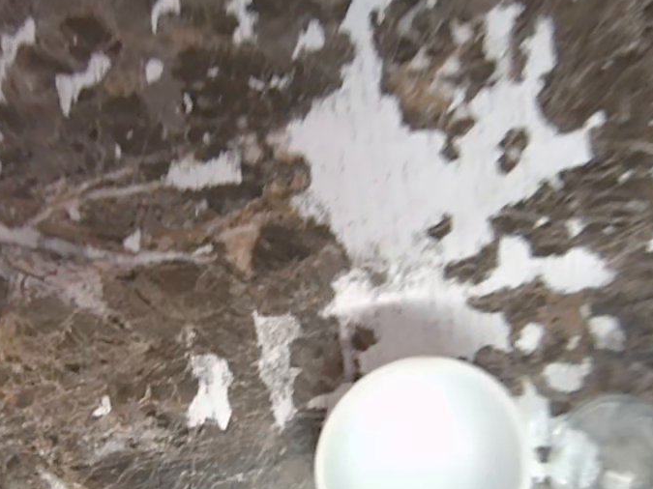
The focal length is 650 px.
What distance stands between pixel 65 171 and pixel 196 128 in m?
0.044

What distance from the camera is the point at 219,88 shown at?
0.691 ft

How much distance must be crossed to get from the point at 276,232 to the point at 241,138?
0.030 metres

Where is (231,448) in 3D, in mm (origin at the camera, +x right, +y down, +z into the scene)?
(-32, 64, 212)

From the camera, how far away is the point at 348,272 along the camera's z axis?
214 mm

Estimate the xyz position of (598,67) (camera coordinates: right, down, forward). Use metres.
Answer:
(0.087, -0.053, 0.219)

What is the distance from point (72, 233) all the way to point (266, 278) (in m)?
0.064

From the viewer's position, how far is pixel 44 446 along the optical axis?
0.208 meters

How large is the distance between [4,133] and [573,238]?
18.7 cm

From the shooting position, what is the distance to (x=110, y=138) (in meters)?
0.208

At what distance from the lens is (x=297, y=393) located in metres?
0.214

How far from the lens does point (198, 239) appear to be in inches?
8.29

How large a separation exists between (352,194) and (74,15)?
10.3 cm

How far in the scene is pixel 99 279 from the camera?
20.9 centimetres

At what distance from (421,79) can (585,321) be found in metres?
0.092

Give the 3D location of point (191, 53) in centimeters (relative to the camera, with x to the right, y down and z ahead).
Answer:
(-4.4, -5.6, 21.0)

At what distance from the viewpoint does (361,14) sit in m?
0.213

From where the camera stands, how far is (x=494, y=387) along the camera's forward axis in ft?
0.636
